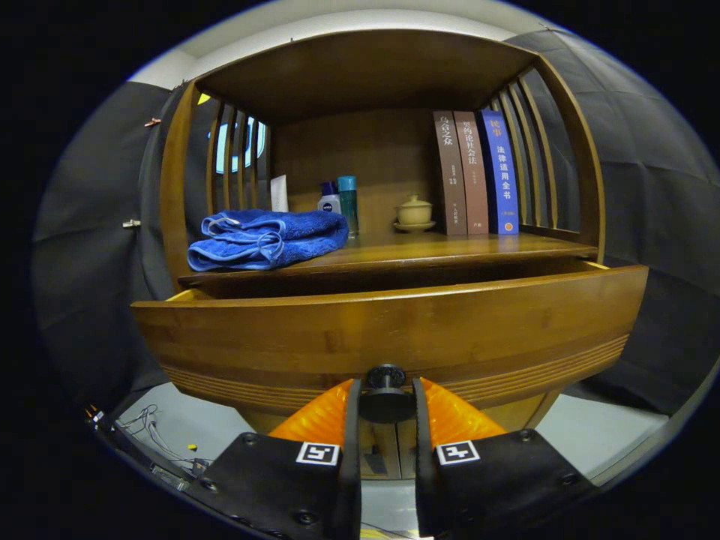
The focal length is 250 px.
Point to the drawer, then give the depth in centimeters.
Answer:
[391, 329], 14.1 centimeters

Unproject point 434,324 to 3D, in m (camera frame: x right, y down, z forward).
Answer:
(0.044, 0.037, 0.138)

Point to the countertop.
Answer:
(428, 251)

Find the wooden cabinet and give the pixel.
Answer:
(178, 180)

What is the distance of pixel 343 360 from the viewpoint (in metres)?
0.148

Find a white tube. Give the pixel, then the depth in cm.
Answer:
(279, 193), 48.0 cm

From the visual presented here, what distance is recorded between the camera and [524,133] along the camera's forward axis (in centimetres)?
28.7

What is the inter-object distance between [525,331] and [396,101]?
578 mm

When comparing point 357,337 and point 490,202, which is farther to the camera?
point 490,202

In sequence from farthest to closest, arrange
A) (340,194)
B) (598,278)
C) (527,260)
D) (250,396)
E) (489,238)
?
1. (340,194)
2. (489,238)
3. (527,260)
4. (250,396)
5. (598,278)

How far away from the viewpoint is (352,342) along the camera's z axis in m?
0.145

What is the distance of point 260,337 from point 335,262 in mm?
121

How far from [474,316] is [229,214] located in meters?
0.347

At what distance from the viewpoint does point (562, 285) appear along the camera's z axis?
12.5cm

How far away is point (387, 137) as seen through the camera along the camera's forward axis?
49.1 centimetres

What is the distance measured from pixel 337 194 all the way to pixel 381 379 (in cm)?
43.7

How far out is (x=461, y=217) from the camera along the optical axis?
0.374 metres

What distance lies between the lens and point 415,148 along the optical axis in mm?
490

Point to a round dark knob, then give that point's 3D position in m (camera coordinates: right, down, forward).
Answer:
(386, 391), at (0.012, 0.074, 0.114)

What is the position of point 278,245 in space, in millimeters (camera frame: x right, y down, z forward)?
(-77, -27, 223)

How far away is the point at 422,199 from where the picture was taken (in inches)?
20.41

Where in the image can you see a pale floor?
(601,439)

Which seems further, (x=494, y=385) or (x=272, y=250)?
(x=272, y=250)
